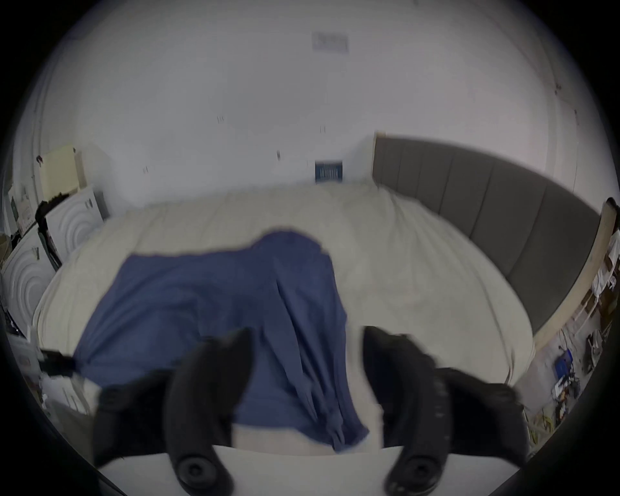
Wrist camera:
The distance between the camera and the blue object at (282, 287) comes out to 13 inches.
